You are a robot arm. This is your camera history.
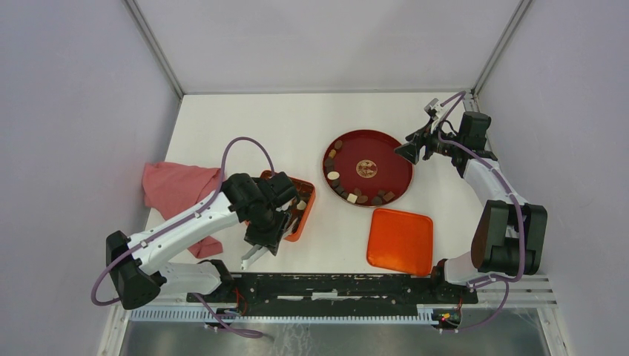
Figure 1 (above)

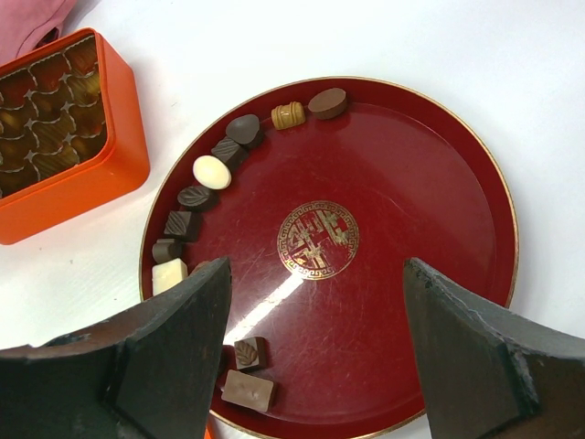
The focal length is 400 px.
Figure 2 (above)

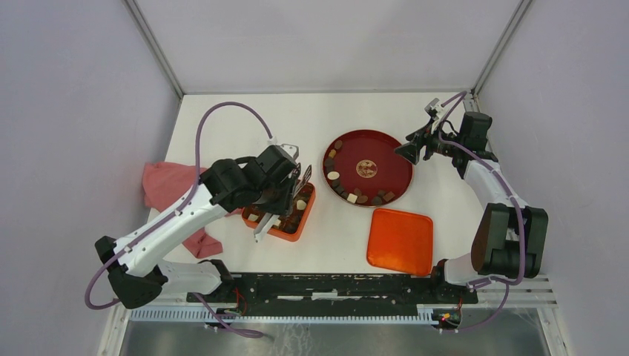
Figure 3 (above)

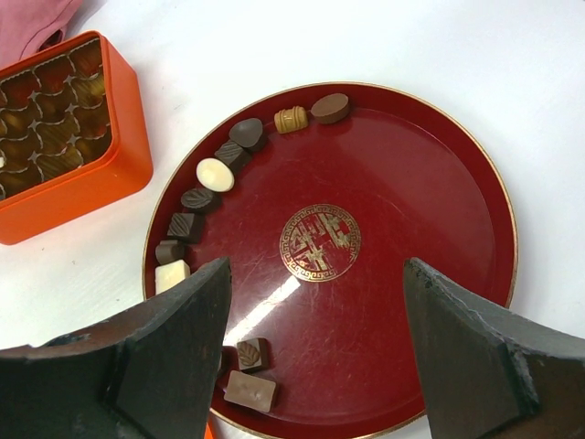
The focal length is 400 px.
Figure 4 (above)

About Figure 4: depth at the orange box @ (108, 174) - 37.6 cm
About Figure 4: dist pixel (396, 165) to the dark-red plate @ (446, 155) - 4.4 cm
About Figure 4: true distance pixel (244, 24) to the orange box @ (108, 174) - 24.2 cm
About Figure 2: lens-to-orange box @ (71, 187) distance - 37.8 cm
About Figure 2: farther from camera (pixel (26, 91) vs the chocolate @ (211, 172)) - pixel (26, 91)
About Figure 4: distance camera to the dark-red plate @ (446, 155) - 33.5 cm
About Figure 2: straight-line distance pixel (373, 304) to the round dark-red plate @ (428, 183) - 11.1 cm
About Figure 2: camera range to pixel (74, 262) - 39.7 cm
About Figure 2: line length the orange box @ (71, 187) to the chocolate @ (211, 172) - 13.1 cm
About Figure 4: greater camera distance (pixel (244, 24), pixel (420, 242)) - pixel (244, 24)
